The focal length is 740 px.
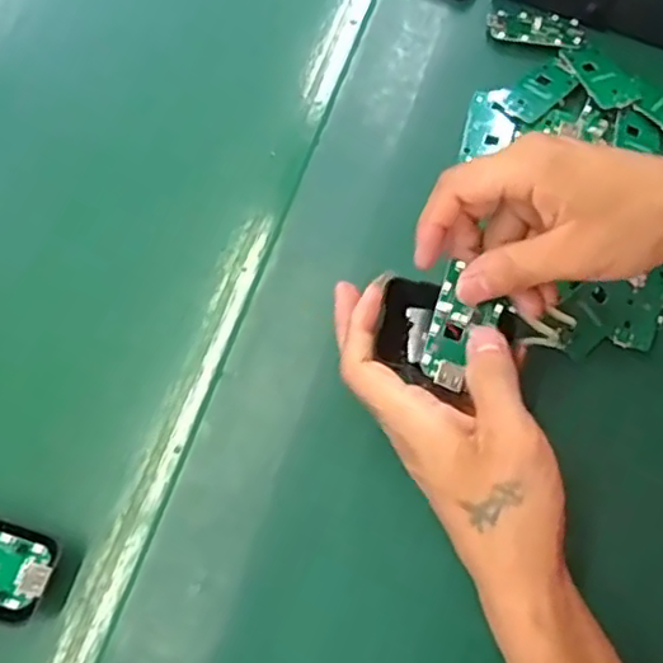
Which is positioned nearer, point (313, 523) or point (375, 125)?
point (313, 523)

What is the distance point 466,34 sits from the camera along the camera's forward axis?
47.9 cm

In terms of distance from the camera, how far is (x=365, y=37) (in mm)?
480

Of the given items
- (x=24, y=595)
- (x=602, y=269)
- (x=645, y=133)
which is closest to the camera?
(x=602, y=269)

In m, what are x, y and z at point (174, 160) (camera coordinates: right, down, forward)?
(-0.146, -0.163, 0.712)

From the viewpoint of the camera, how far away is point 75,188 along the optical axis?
705mm

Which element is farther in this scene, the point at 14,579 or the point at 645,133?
the point at 645,133

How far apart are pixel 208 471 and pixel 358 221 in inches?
6.72

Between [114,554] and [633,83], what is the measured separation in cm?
40.9

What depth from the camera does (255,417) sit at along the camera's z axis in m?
0.41

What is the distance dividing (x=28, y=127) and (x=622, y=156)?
21.50 inches

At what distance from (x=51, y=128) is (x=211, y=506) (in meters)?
0.43

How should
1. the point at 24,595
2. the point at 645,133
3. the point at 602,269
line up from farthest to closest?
the point at 645,133 → the point at 24,595 → the point at 602,269

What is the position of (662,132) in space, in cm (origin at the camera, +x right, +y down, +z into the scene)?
(21.1, -12.6, 44.2)

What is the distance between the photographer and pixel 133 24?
23.86 inches

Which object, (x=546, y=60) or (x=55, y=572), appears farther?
(x=546, y=60)

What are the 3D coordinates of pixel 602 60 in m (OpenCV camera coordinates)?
(0.178, -0.178, 0.455)

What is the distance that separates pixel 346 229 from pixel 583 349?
0.16 m

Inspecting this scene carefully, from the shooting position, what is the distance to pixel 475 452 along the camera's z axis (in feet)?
1.03

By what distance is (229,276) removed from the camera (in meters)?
0.45

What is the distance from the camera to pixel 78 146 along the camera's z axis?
0.69m

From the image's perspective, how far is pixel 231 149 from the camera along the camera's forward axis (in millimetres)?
708
